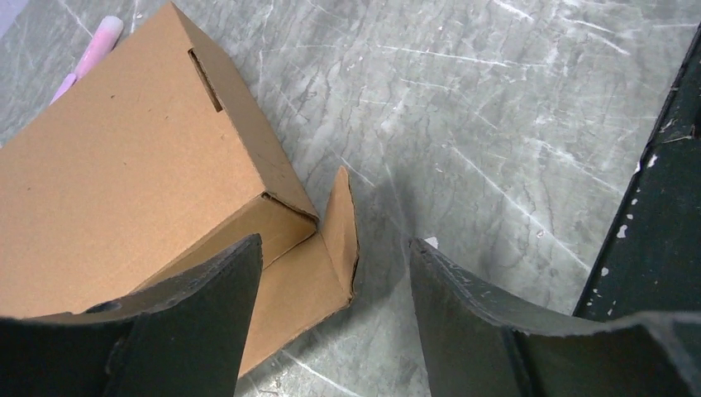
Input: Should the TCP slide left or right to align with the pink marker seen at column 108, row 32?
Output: It's left for the pink marker seen at column 108, row 32.
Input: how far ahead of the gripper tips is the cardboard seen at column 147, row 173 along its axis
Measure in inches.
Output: About 2 in along the axis.
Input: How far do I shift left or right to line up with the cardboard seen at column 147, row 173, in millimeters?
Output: 108 mm to the left to line up with the cardboard seen at column 147, row 173.
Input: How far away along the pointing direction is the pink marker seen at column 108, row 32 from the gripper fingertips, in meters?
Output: Approx. 0.28 m.
